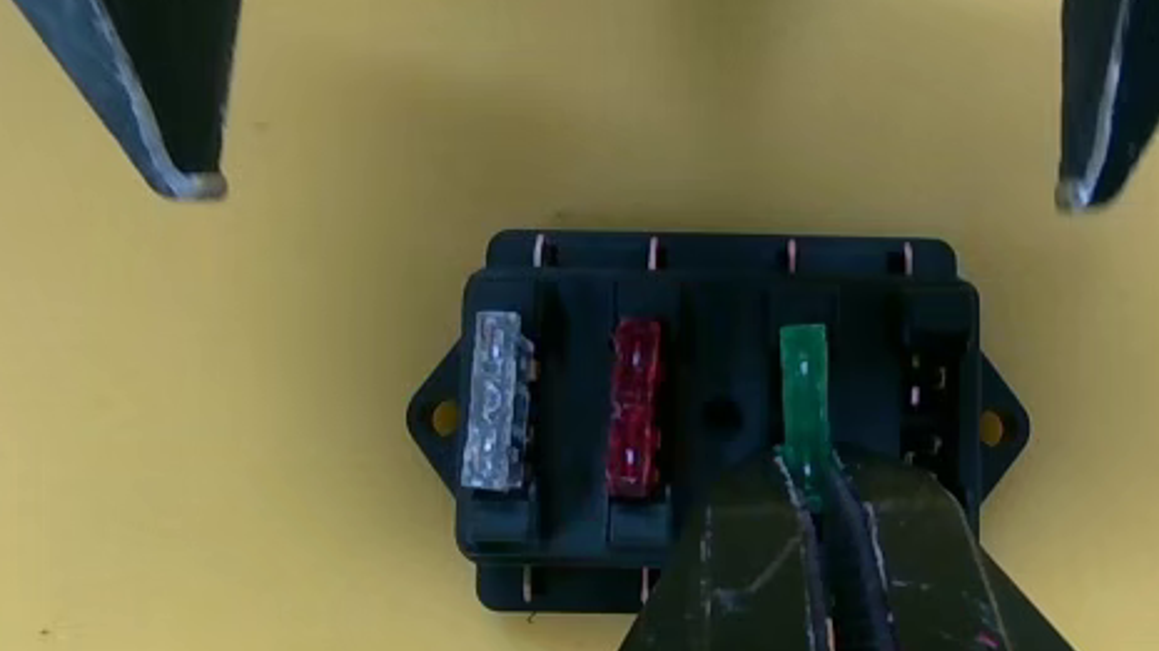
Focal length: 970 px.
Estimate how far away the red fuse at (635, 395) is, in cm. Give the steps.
Real size ≈ 2.2 cm
Edge pixels: (631, 500), (639, 318)
Apparent size = √((639 − 631)² + (500 − 318)²) = 182 px
Distance from the camera = focal length × real size / apparent size = 970 × 2.2 / 182 = 11.7 cm
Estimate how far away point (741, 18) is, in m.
0.144
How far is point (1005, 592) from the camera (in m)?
0.069
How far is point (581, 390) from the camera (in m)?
0.121
